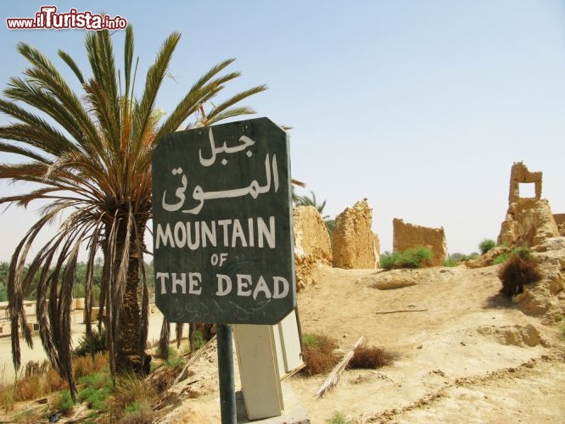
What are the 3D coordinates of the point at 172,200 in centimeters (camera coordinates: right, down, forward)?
(-50, -5, 202)

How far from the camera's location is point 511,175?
2234 centimetres

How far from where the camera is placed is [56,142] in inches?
283

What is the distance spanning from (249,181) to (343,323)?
368 inches

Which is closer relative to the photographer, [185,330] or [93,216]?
[93,216]

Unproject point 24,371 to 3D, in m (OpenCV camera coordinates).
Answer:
(-6.80, 4.21, 11.74)

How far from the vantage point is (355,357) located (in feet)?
25.7

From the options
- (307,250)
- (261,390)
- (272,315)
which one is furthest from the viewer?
(307,250)

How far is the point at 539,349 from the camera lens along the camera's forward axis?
8.30 metres

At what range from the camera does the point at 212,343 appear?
9297mm

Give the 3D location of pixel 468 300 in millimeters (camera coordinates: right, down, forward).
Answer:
(4430, 2109, 10617)

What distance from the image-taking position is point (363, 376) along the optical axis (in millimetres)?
7023

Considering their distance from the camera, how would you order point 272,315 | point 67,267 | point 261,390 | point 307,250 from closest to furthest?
point 272,315
point 261,390
point 67,267
point 307,250

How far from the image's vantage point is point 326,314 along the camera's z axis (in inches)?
447

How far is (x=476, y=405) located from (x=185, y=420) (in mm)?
3765

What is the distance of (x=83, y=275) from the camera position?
39.8 meters

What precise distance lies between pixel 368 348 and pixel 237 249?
6998 millimetres

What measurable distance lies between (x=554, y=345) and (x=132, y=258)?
792 centimetres

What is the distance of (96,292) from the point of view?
29750 millimetres

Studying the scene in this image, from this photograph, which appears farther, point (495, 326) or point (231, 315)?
point (495, 326)

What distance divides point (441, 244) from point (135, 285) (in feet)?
44.6

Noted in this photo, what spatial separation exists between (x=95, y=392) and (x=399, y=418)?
5947 millimetres

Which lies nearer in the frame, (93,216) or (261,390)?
(261,390)
